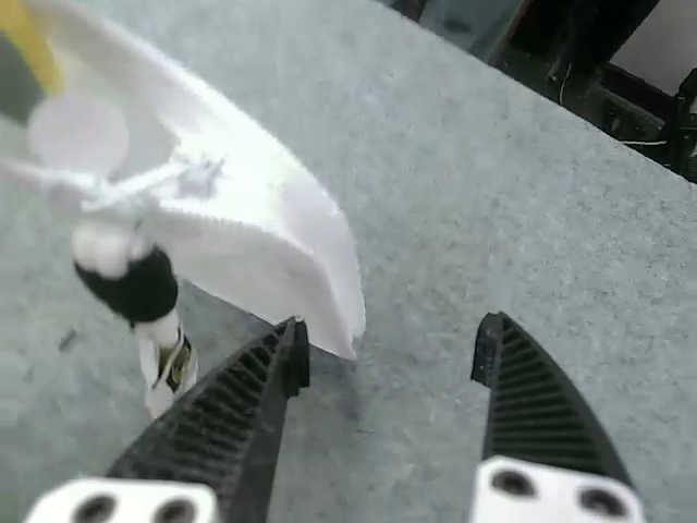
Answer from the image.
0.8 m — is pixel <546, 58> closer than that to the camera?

No

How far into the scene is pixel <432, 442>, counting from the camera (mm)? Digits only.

287

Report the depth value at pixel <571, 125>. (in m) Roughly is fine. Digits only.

0.42

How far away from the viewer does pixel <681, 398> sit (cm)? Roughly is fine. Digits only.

33

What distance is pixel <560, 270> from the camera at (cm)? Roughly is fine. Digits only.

36

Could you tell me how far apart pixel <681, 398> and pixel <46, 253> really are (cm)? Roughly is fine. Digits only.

41

